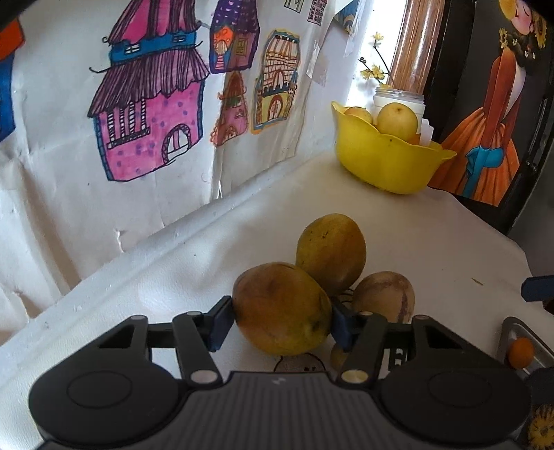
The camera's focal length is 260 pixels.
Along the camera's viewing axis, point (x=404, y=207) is 13.9 inches out.
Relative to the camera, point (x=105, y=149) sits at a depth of 4.1 inches.
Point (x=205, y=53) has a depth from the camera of 4.9 inches.
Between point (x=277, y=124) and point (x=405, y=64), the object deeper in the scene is point (x=405, y=64).
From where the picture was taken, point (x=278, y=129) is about 10.3 inches away.
